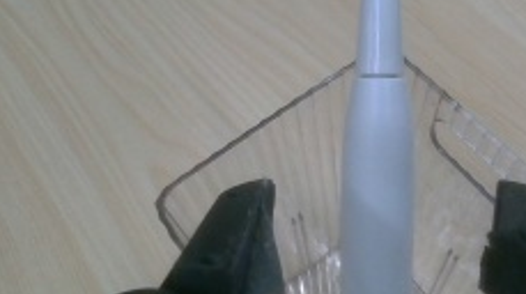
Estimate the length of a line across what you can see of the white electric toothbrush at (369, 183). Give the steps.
Real size ≈ 2.1 cm
Edge pixels: (343, 183), (412, 183)
Apparent size = 412 - 343 = 69 px
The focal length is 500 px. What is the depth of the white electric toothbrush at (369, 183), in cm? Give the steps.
Distance = focal length × real size / apparent size = 500 × 2.1 / 69 = 15.2 cm
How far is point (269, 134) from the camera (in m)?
0.159
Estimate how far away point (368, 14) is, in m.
0.149
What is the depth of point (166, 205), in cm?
14.7
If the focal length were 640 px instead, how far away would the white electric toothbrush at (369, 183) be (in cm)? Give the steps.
Distance = focal length × real size / apparent size = 640 × 2.1 / 69 = 19.5 cm
